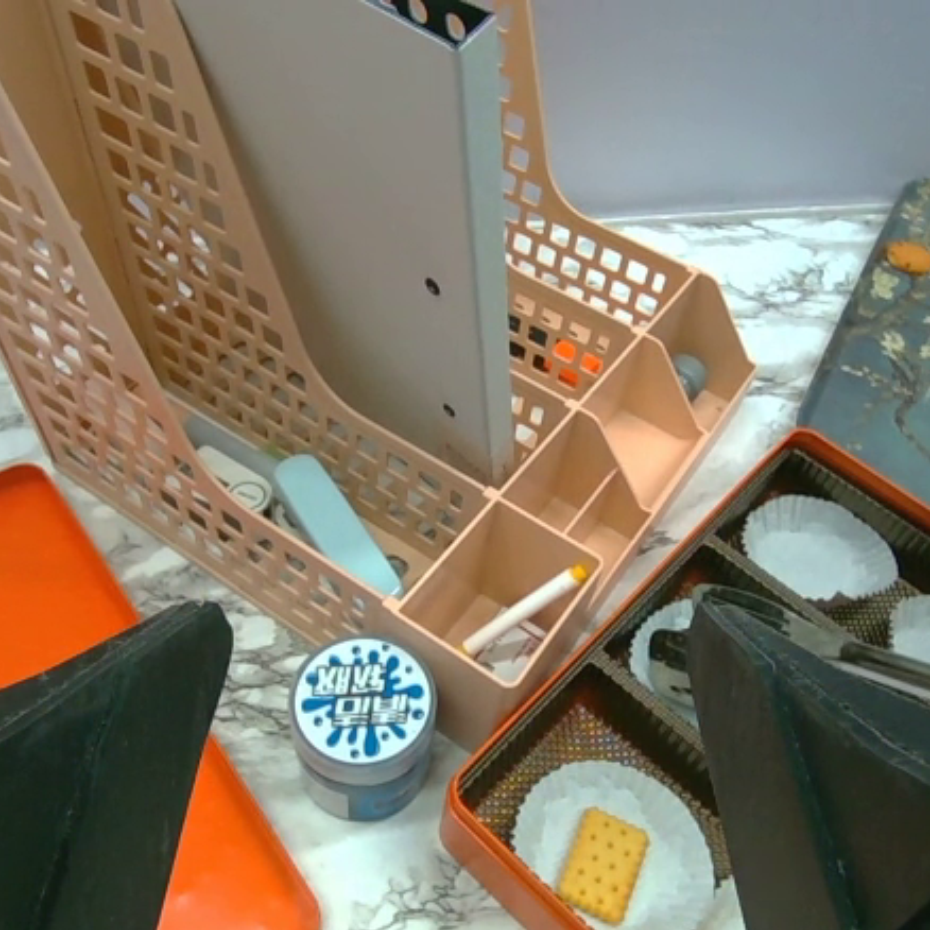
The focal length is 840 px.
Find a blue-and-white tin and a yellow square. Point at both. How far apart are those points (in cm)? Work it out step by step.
Blue-and-white tin: pixel (364, 725), depth ≈ 35.6 cm
Yellow square: pixel (604, 863), depth ≈ 38.4 cm
Difference across the image ≈ 12.8 cm
Depth difference = 38.4 − 35.6 = 2.8 cm
Distance = √(difference across the image² + depth difference²) = √(12.8² + 2.8²) = 13.1 cm
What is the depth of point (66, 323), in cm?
37.5
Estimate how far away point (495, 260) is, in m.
0.311
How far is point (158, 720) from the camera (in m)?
0.122
